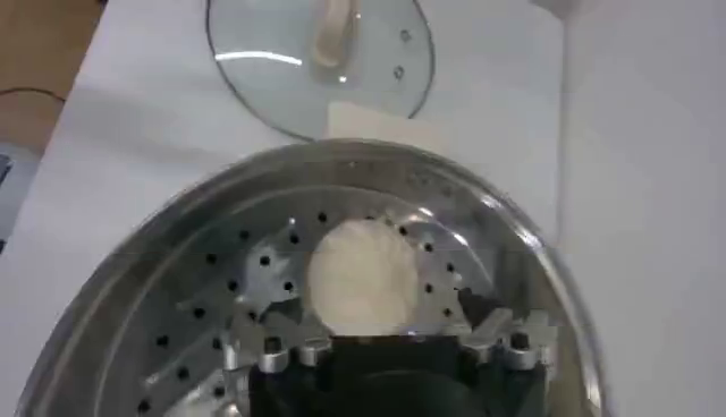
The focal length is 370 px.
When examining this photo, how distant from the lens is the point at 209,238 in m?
0.235

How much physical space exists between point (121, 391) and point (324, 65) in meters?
0.371

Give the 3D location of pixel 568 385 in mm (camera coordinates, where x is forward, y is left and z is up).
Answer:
(227, -126, -107)

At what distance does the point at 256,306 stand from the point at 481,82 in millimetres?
444

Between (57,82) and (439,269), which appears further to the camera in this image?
(57,82)

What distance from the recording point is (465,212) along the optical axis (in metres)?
0.251

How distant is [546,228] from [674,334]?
18.5 cm

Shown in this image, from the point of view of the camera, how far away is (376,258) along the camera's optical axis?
0.680ft

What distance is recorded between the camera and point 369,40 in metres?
0.485

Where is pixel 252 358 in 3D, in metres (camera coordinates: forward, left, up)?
(0.125, 0.038, -0.049)

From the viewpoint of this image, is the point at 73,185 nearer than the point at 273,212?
No

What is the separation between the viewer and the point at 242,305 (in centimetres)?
23.7

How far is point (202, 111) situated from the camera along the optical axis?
40.5cm

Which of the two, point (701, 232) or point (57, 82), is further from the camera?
point (57, 82)

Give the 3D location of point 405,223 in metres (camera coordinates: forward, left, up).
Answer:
(0.280, -0.030, -0.007)

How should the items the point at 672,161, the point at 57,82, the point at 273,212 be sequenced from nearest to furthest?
the point at 273,212 → the point at 672,161 → the point at 57,82

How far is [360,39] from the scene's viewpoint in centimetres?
48.1

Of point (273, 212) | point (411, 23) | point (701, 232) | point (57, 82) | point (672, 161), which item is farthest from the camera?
point (57, 82)

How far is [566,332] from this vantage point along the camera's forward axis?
8.99 inches

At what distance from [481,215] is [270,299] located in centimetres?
14.7

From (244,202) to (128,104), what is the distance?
250 mm

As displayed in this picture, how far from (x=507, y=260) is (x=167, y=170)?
0.338 m

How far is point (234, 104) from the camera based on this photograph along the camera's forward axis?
41.7 centimetres
